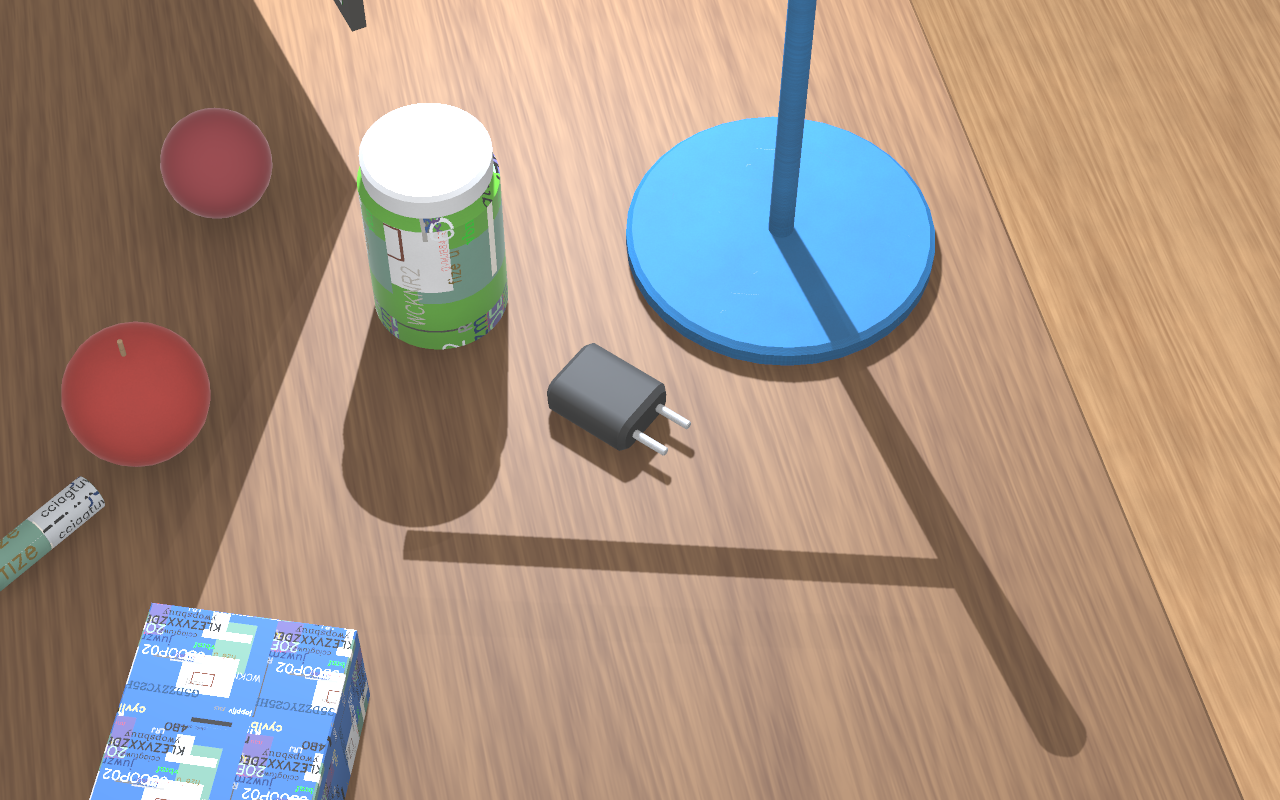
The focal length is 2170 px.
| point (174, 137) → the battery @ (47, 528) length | 8.6 inches. |
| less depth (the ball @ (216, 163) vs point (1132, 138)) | The ball @ (216, 163). |
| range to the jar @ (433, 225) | 39.5 inches. |
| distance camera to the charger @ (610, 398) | 41.0 inches. |
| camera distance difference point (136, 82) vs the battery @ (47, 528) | 7.3 inches. |
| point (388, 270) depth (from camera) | 40.8 inches. |
